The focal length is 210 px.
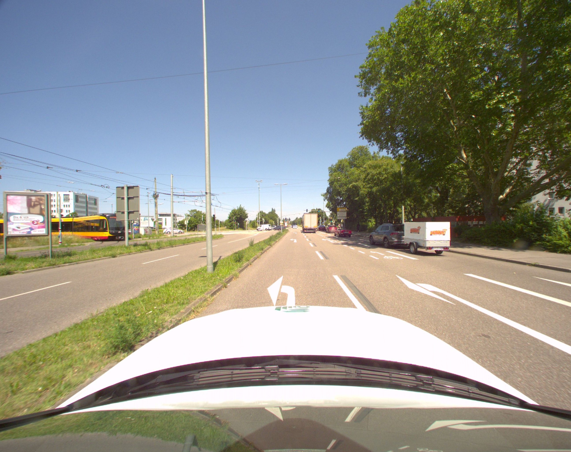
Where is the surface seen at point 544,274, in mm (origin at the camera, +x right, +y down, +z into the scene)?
(7780, 1487, 6527)

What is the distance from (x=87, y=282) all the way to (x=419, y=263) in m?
11.3

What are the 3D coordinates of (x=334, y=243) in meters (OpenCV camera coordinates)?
(3.93, 1.57, 18.46)

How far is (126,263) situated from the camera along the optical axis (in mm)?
9670

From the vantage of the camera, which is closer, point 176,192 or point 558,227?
point 558,227

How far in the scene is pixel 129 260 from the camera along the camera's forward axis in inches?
428

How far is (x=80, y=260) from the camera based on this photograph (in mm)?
10448

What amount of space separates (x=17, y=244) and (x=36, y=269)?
18030 mm

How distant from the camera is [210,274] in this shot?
630cm

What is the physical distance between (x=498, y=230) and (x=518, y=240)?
1.79 m

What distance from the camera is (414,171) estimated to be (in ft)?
63.7

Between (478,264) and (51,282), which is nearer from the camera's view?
(51,282)

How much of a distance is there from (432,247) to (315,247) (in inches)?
264

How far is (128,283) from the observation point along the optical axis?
6.08 m

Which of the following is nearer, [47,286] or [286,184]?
[47,286]

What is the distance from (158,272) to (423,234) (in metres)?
11.8

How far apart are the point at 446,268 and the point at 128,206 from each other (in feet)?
61.5

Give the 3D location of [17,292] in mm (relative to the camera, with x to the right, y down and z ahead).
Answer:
(-7143, 1743, 5616)

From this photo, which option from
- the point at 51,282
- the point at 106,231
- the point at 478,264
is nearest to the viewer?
the point at 51,282

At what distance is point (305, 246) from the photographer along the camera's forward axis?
15.4m

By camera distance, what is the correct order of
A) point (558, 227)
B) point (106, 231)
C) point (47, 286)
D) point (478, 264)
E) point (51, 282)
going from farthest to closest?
point (106, 231) → point (558, 227) → point (478, 264) → point (51, 282) → point (47, 286)

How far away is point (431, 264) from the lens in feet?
26.6

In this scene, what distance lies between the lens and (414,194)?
28.6m
